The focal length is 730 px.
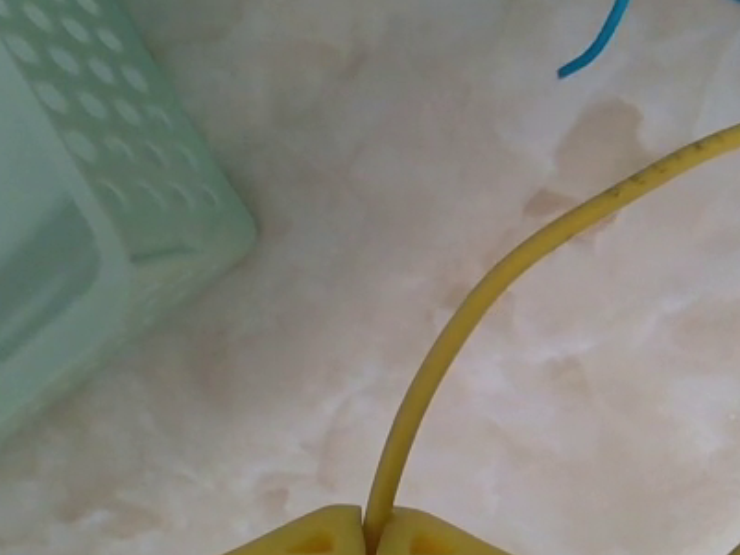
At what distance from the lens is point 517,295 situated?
210 mm

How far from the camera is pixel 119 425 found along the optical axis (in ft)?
0.876

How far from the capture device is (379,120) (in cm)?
21.8

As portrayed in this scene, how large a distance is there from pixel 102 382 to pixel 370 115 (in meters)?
0.141

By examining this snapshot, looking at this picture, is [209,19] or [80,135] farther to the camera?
[209,19]

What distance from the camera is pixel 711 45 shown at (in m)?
0.184

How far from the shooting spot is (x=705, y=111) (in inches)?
7.34

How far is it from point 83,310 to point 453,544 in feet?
0.361

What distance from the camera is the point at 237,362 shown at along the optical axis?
0.246m

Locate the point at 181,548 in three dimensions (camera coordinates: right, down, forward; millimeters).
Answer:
(-69, 99, 264)

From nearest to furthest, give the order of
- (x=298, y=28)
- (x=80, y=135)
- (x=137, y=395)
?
(x=80, y=135) → (x=298, y=28) → (x=137, y=395)

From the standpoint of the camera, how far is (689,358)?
19.5 centimetres

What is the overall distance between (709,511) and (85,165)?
0.603 ft

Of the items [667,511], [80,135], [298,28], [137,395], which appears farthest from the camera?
[137,395]

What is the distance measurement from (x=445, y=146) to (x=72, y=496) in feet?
0.646

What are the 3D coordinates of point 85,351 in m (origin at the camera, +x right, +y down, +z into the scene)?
(-0.064, 0.017, 0.164)

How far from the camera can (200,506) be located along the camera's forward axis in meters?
0.258

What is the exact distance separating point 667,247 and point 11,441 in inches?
9.94

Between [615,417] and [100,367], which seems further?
[100,367]

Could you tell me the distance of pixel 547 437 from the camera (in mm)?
211

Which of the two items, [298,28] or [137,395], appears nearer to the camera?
[298,28]

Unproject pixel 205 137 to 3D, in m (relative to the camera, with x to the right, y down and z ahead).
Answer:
(-0.054, -0.046, 0.239)

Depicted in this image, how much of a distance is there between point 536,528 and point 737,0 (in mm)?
154
